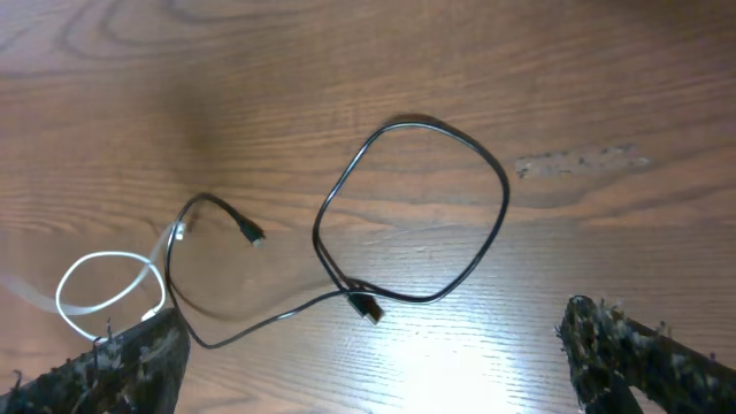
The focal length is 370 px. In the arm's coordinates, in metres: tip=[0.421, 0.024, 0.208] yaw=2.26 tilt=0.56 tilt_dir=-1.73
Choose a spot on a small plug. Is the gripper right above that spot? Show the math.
Small plug: at (363, 303)
Going straight down, the gripper lands at: (471, 245)
Error right in the picture ≈ -0.094 m
Error up in the picture ≈ -0.057 m
Picture right, in the arm's axes = (cos(yaw), sin(yaw)) = (cos(2.26), sin(2.26)) = (-0.636, 0.772)
Picture up, in the arm's axes = (-sin(yaw), cos(yaw)) = (-0.772, -0.636)
Move = error right * picture right + error up * picture up = -0.094 * (-0.636, 0.772) + (-0.057) * (-0.772, -0.636) = (0.104, -0.036) m
Goal = tip + move = (0.421, 0.024) + (0.104, -0.036) = (0.525, -0.012) m
Length of the move = sqrt(0.104^2 + (-0.036)^2) = 0.110 m
Lined up (within 0.02 m)? 0.110 >= 0.02, so no
